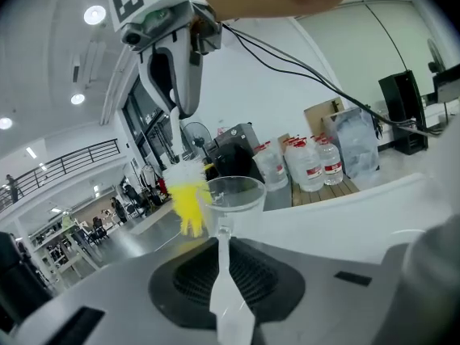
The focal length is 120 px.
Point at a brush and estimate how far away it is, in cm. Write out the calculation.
Location: (184, 178)
Edge pixels: (164, 178), (204, 165)
Apparent size = sqrt((204 - 164)^2 + (178 - 165)^2) = 42 px
Real size: about 5.4 cm
Depth = focal length * real size / apparent size = 120 * 5.4 / 42 = 15.4 cm
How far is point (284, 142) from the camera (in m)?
1.410
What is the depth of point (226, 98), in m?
1.955
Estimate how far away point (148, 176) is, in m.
3.789
